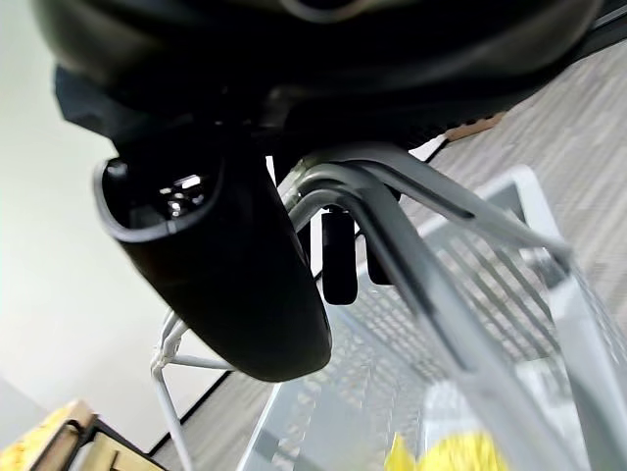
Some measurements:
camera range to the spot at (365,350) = 364 mm
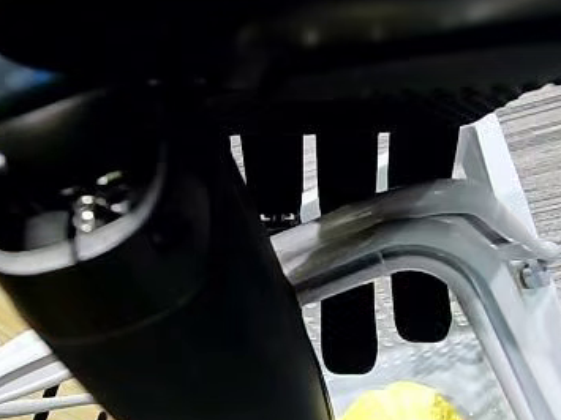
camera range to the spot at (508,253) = 98 mm
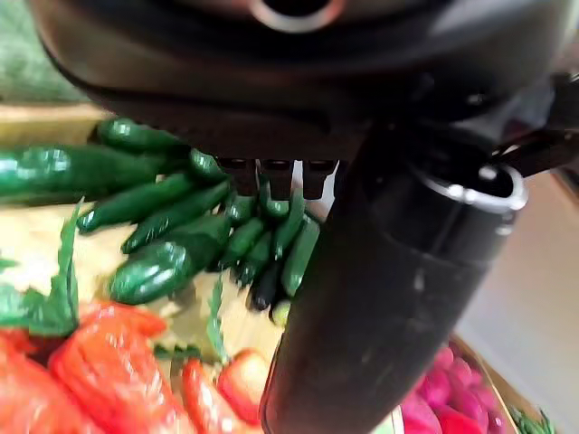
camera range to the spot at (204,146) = 81 mm
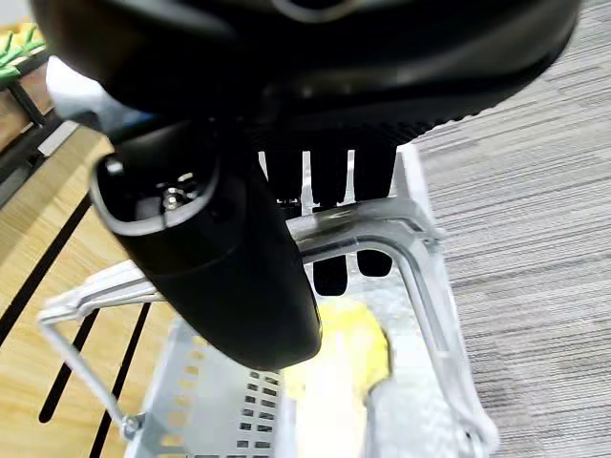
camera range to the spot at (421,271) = 96 mm
